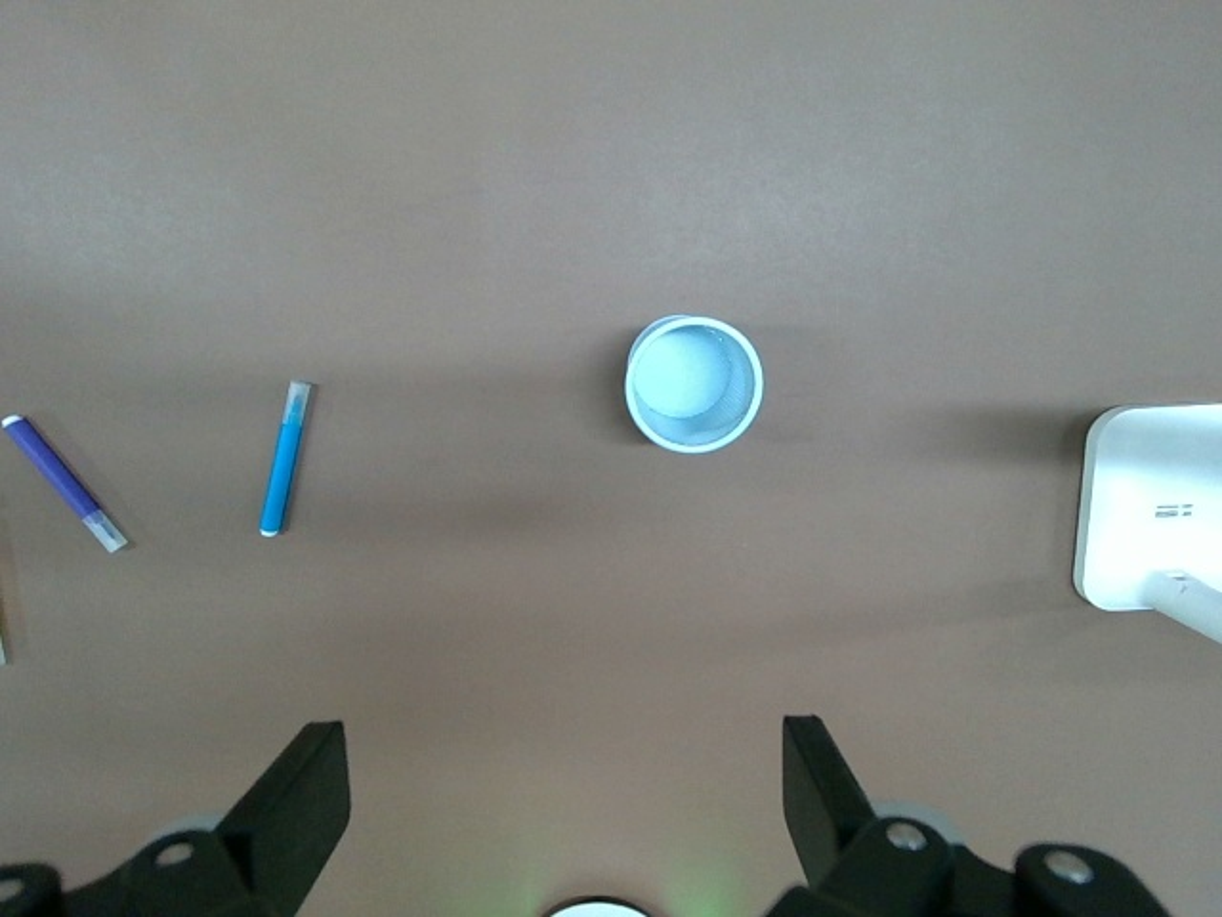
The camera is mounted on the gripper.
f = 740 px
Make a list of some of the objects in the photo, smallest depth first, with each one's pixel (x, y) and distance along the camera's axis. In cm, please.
light blue cup: [694, 384]; 57.0 cm
white plastic device: [1150, 530]; 57.5 cm
blue marker: [25, 436]; 59.1 cm
blue marker: [273, 512]; 59.7 cm

